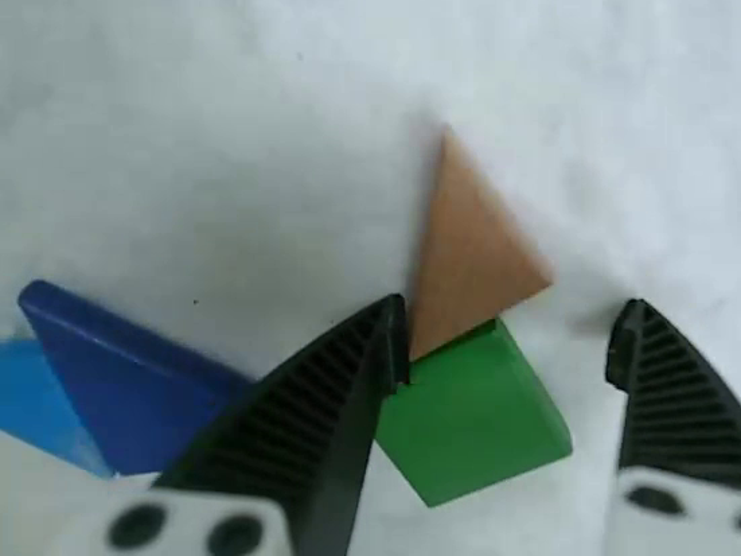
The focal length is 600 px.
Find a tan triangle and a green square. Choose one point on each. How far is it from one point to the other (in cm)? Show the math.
Tan triangle: at (467, 247), depth ≈ 11.2 cm
Green square: at (472, 411), depth ≈ 12.4 cm
Difference in the image plane ≈ 3.4 cm
Depth difference = 12.4 − 11.2 = 1.2 cm
Total distance = √(difference in the image plane² + depth difference²) = √(3.4² + 1.2²) = 3.6 cm
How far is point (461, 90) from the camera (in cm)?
10.2
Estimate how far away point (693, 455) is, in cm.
8.4
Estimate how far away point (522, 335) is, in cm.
12.4
